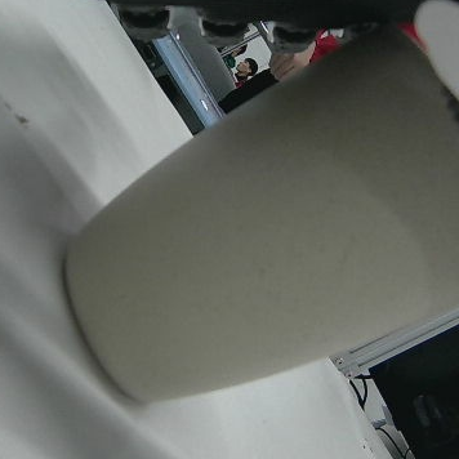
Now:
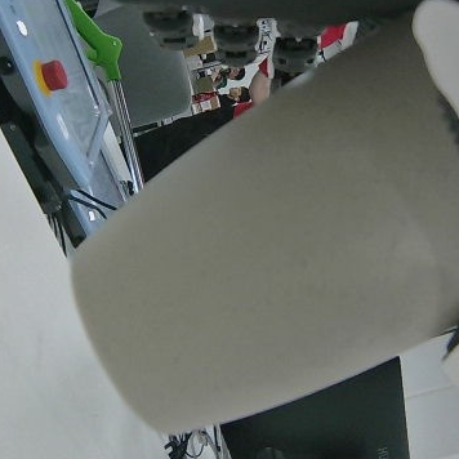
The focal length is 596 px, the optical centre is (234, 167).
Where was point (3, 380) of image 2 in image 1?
[311, 382]
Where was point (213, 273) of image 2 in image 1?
out of view
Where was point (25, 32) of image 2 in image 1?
[207, 108]
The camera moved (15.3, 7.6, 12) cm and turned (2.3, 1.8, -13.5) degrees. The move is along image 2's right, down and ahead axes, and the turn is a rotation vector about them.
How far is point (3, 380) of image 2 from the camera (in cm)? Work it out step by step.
Match in image 1: (311, 382)
Lens distortion: small
Corrected for the turn = (311, 382) rotated by (-2.3, -1.8, 13.5) degrees = (238, 419)
Parallax in x = 238 − 3 = 235 px
Pixels from centre = 238 − 234 = 4 px
Depth = (focal length × move right − pixels from centre × move ahead) / parallax = (596 × 15.3 − 4 × 12) / 235 = (9118.8 − 48) / 235 = 9070.8 / 235 = 38.6 cm
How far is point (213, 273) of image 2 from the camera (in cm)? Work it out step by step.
Match in image 1: out of view, so can't triangulate
Estimated depth ≈ 12.5 cm
